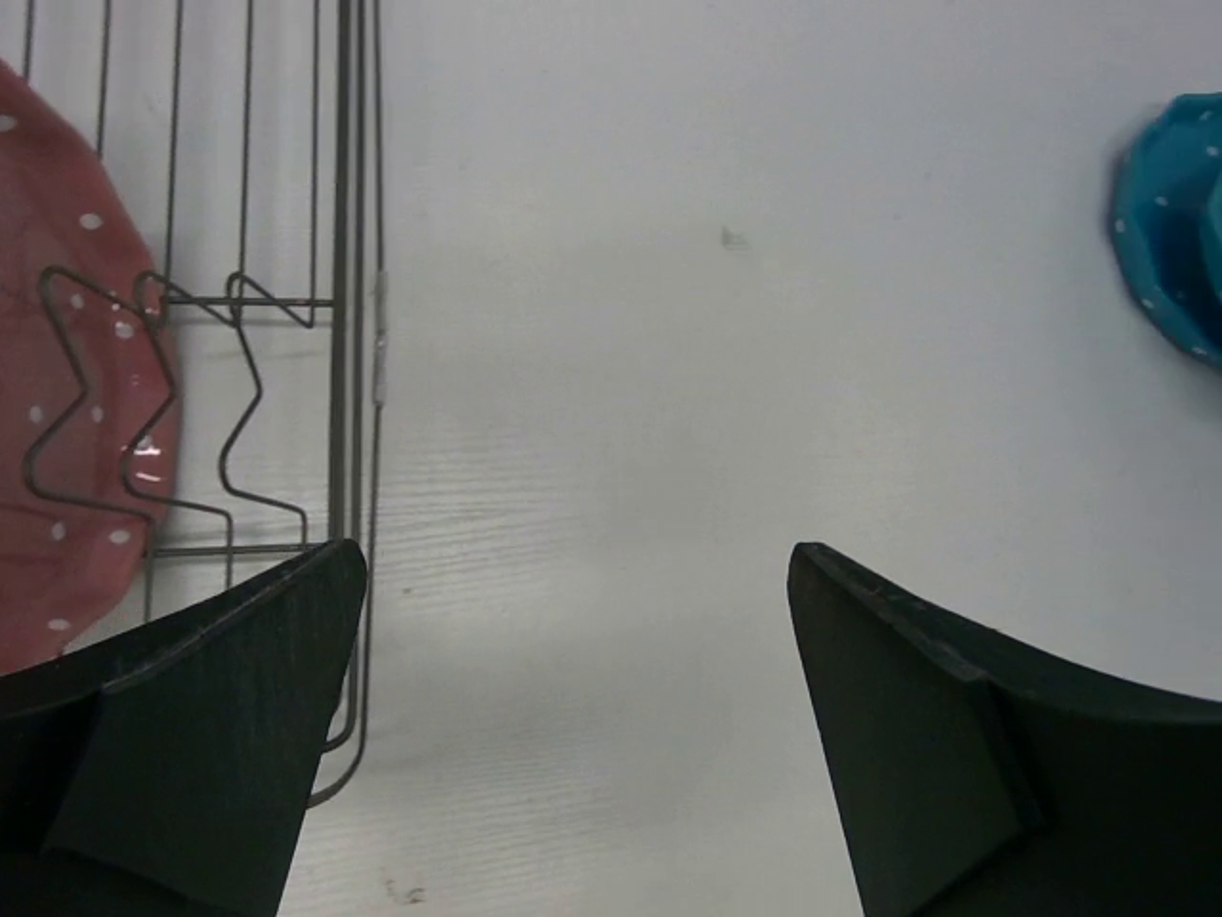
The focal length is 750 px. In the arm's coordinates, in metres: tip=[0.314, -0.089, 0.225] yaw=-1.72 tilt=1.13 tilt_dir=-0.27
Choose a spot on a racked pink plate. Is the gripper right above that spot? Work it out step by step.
Racked pink plate: pixel (69, 554)
Where the gripper would land: (482, 605)
Offset right in the image ≈ -0.158 m
Offset up in the image ≈ 0.013 m
Image right, in the arm's axes = (cos(yaw), sin(yaw)) = (cos(-1.72), sin(-1.72)) = (-0.149, -0.989)
Image up, in the arm's axes = (-sin(yaw), cos(yaw)) = (0.989, -0.149)
Move = offset right × image right + offset up × image up = -0.158 × (-0.149, -0.989) + 0.013 × (0.989, -0.149) = (0.036, 0.154) m
Goal = tip + move = (0.314, -0.089) + (0.036, 0.154) = (0.350, 0.065) m
Distance to move = √(0.036² + 0.154²) = 0.158 m
Lined up (within 0.02 m)? 0.158 ≥ 0.02, so no
